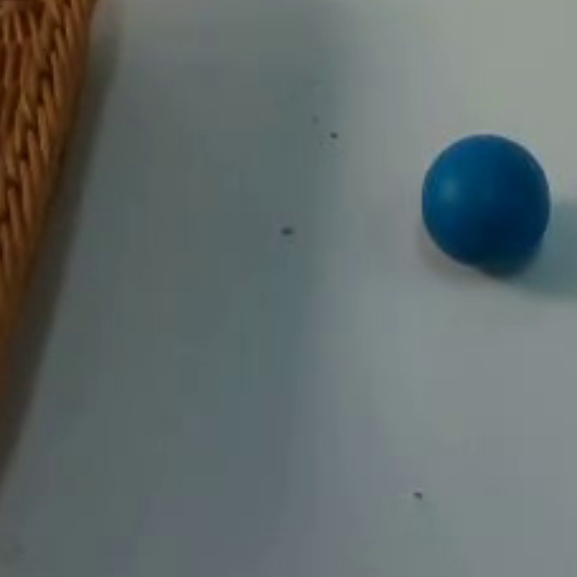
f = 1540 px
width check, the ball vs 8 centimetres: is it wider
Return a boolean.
False
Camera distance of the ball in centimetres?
~46.2 centimetres
